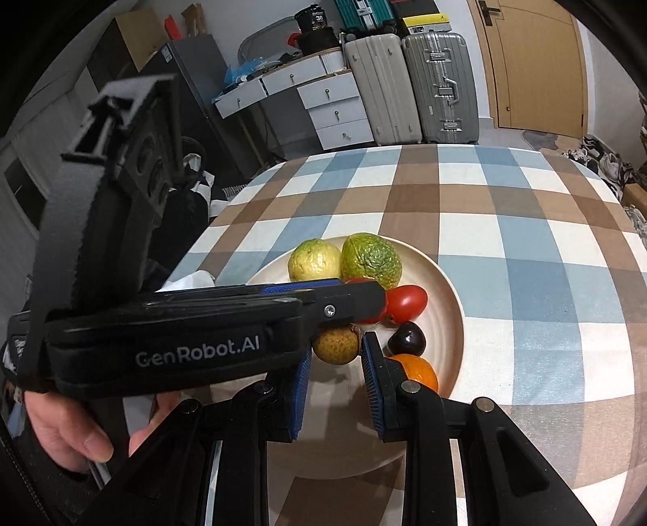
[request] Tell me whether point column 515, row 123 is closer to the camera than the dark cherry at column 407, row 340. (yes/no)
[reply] No.
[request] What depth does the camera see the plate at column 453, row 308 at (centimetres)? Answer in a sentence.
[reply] Relative to the camera, the plate at column 453, row 308 sits at a depth of 15.1 cm.
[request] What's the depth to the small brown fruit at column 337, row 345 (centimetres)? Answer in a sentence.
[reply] From where the picture was taken, the small brown fruit at column 337, row 345 is about 11.8 cm away.
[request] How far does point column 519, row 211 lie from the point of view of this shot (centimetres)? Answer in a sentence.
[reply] The camera sees point column 519, row 211 at a depth of 20.7 cm.
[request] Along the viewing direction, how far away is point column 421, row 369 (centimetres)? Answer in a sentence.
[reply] Point column 421, row 369 appears at a camera distance of 11.9 cm.
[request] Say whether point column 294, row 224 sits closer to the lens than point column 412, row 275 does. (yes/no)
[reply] No.
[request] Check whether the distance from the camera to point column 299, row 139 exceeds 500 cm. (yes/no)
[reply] No.
